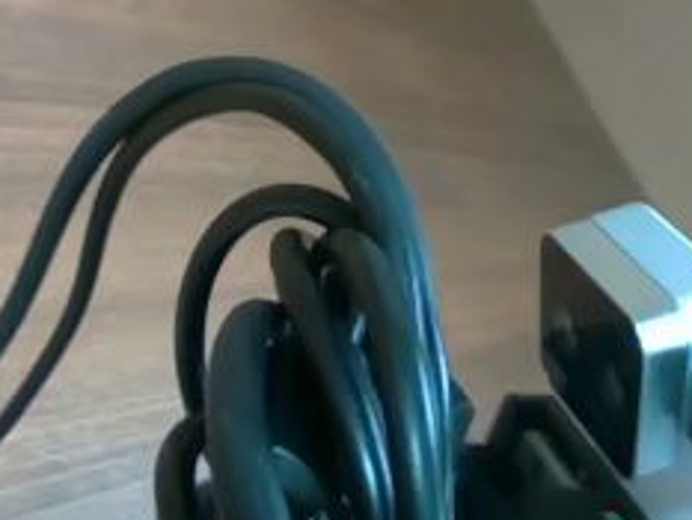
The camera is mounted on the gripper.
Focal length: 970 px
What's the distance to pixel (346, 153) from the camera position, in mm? approximately 100mm
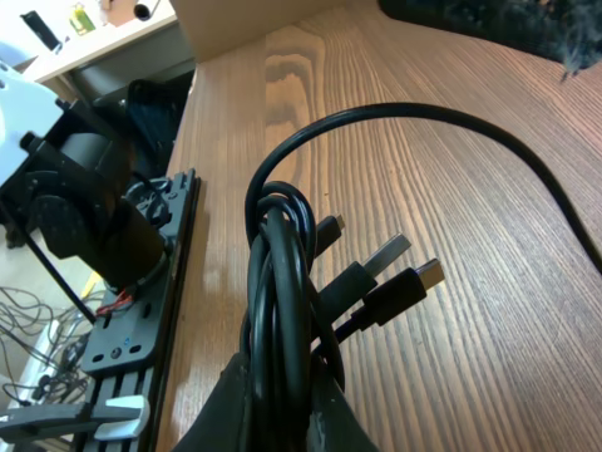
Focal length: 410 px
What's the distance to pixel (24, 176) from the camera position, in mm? approximately 243mm
